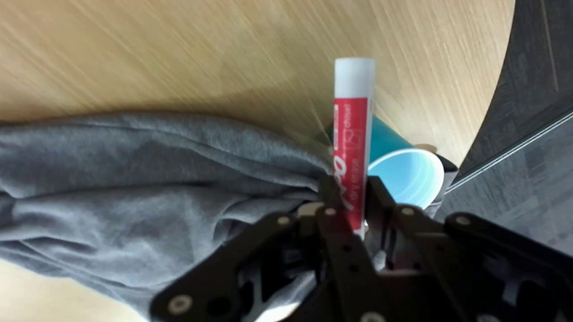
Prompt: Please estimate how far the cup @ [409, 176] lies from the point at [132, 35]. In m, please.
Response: Somewhere around 0.305 meters.

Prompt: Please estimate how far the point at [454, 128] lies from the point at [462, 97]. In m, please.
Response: Somewhere around 0.045 meters.

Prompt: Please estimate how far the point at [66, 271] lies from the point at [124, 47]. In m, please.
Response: Somewhere around 0.293 meters.

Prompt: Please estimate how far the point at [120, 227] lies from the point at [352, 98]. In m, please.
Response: Somewhere around 0.313 meters.

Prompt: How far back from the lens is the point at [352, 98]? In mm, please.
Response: 143 millimeters, roughly.

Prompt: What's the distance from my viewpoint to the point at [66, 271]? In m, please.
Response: Roughly 0.408 meters from the viewpoint.

